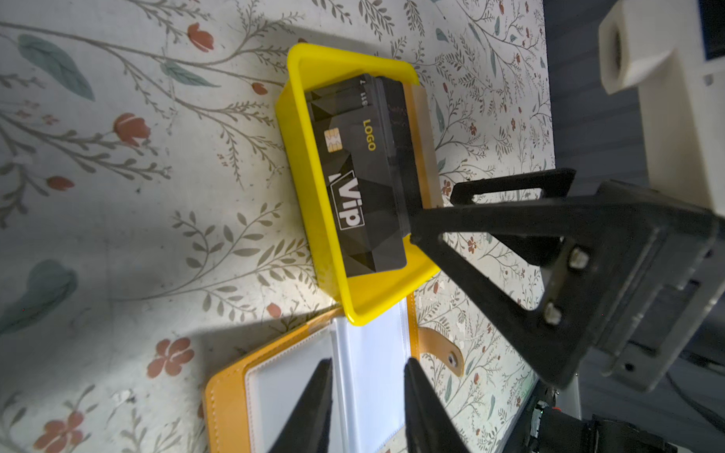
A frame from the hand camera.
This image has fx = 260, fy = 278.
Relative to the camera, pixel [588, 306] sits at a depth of 3.4 in.
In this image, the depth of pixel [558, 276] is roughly 3.7 in.
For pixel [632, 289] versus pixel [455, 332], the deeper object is pixel [455, 332].
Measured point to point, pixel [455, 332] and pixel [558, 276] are 7.9 in apart.
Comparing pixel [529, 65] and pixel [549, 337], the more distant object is pixel [529, 65].
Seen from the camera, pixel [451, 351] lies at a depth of 7.8 in.
